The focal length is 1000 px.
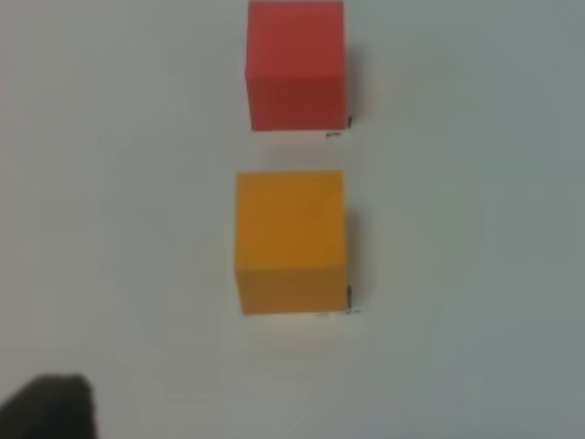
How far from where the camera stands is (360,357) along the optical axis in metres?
0.384

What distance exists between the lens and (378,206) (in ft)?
1.374

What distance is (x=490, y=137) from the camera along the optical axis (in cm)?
43.6

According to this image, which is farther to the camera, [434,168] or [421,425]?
[434,168]

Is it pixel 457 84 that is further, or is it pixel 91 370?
pixel 457 84

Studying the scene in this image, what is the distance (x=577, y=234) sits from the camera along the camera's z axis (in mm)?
408

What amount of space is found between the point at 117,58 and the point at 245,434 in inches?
7.51

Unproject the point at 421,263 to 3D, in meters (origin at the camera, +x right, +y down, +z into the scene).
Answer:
(0.052, 0.018, 0.404)

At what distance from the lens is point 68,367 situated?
15.24 inches

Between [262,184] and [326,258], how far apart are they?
1.56 inches

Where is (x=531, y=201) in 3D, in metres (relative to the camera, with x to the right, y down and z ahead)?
(0.101, -0.007, 0.417)

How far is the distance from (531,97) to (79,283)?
0.693 feet

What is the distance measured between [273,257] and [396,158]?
94 millimetres

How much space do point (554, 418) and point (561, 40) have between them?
0.187 metres

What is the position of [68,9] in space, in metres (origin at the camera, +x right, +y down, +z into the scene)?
(-0.106, -0.100, 0.484)

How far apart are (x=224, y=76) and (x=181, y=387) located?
5.88 inches

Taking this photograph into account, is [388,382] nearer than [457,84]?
Yes

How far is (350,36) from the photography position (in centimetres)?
46.9

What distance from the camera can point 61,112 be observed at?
45.1 cm

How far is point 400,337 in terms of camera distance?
0.387 m

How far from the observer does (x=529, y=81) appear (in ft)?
1.479
